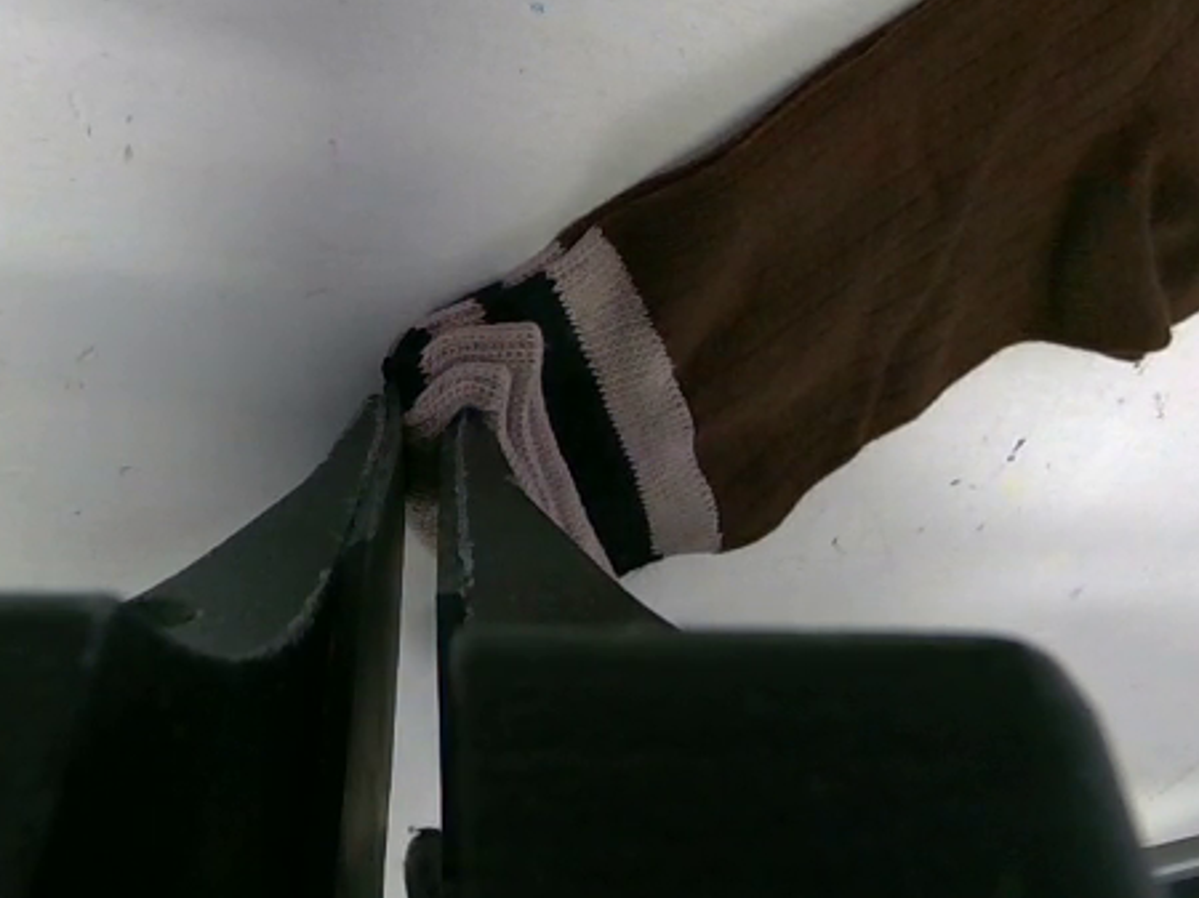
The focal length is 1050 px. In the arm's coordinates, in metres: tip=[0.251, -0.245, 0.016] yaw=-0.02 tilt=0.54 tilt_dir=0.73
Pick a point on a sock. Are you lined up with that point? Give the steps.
Sock: at (1027, 161)
Where the gripper would land: (409, 394)
Gap right in the image ~ 0.106 m
Gap up in the image ~ 0.025 m
Image right, in the arm's axes = (cos(yaw), sin(yaw)) = (cos(-0.02), sin(-0.02)) = (1.000, -0.020)
Image up, in the arm's axes = (-sin(yaw), cos(yaw)) = (0.020, 1.000)
Move = gap right * image right + gap up * image up = 0.106 * (1.000, -0.020) + 0.025 * (0.020, 1.000) = (0.106, 0.023) m
Goal = tip + move = (0.251, -0.245) + (0.106, 0.023) = (0.357, -0.222) m
Distance to move = sqrt(0.106**2 + 0.023**2) = 0.108 m
Lined up (within 0.02 m)? 0.108 >= 0.02, so no
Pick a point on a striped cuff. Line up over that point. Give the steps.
Striped cuff: at (555, 353)
Where the gripper would land: (409, 394)
Gap right in the image ~ 0.022 m
Gap up in the image ~ 0.004 m
Image right, in the arm's axes = (cos(yaw), sin(yaw)) = (cos(-0.02), sin(-0.02)) = (1.000, -0.020)
Image up, in the arm's axes = (-sin(yaw), cos(yaw)) = (0.020, 1.000)
Move = gap right * image right + gap up * image up = 0.022 * (1.000, -0.020) + 0.004 * (0.020, 1.000) = (0.022, 0.004) m
Goal = tip + move = (0.251, -0.245) + (0.022, 0.004) = (0.273, -0.241) m
Distance to move = sqrt(0.022**2 + 0.004**2) = 0.022 m
Lined up already (within 0.02 m)? 0.022 >= 0.02, so no
